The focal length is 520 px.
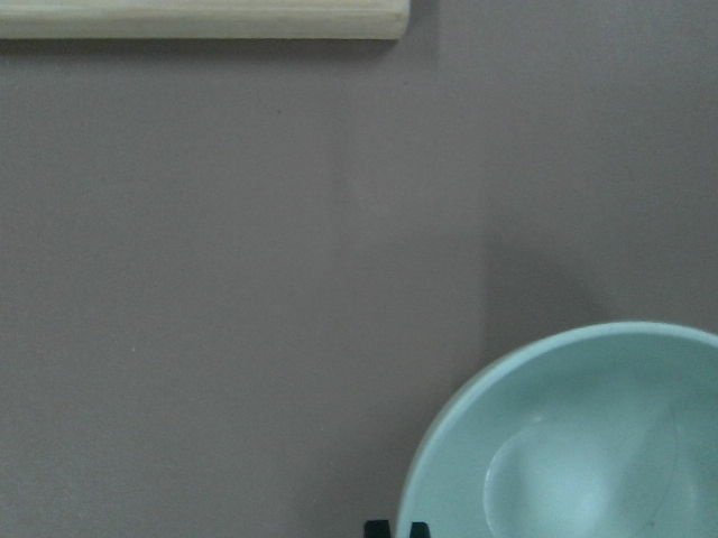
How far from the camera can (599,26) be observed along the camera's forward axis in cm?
18.7

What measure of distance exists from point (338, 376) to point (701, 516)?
13.6 cm

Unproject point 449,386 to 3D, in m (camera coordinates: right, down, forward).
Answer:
(0.033, 0.041, 0.190)

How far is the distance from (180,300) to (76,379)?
47mm

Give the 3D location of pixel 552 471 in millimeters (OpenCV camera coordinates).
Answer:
(68, 70, 184)

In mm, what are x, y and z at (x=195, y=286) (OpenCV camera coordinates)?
(-59, 5, 187)

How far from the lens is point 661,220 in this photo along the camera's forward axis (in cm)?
18.9

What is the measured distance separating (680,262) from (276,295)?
0.15m

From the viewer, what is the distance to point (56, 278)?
187 millimetres

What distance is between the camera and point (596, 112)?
0.616ft

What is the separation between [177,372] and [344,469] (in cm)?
7.0

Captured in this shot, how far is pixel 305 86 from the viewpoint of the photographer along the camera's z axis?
7.32 inches

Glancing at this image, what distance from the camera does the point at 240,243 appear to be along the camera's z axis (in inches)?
7.37

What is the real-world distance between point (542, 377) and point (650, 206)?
75 mm

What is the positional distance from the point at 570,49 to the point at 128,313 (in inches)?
7.28

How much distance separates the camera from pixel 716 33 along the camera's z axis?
18.8cm

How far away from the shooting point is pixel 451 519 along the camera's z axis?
18.0cm

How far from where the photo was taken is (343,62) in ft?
0.61
